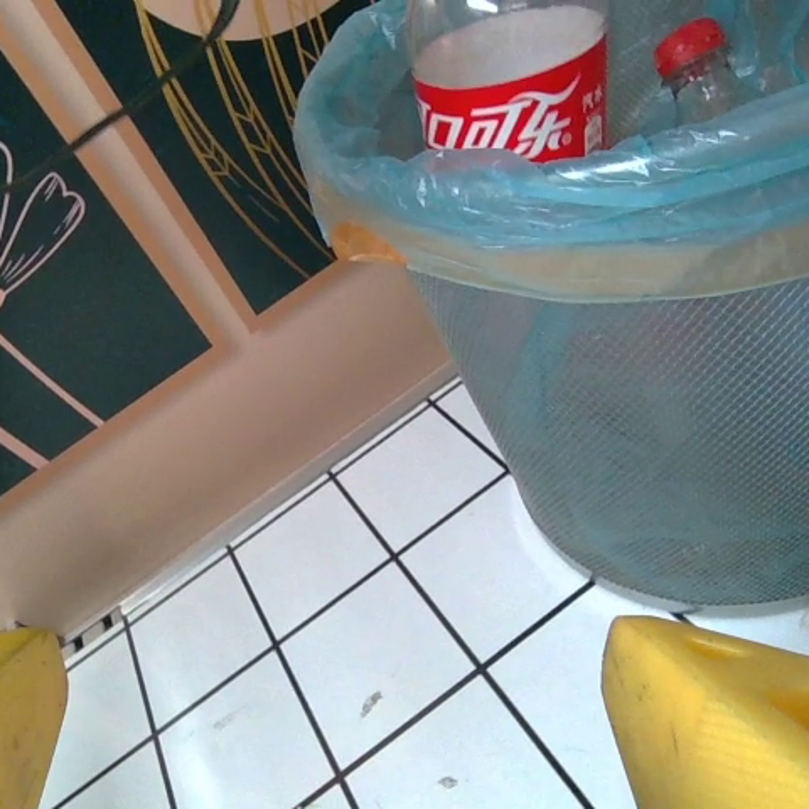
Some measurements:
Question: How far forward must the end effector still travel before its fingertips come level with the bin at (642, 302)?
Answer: 4.5 inches

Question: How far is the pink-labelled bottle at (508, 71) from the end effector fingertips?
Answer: 7.4 inches

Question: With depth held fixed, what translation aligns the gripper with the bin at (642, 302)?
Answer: right by 3.6 inches / up by 0.6 inches

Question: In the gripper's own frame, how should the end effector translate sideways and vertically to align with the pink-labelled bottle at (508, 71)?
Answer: right by 2.3 inches / up by 3.0 inches

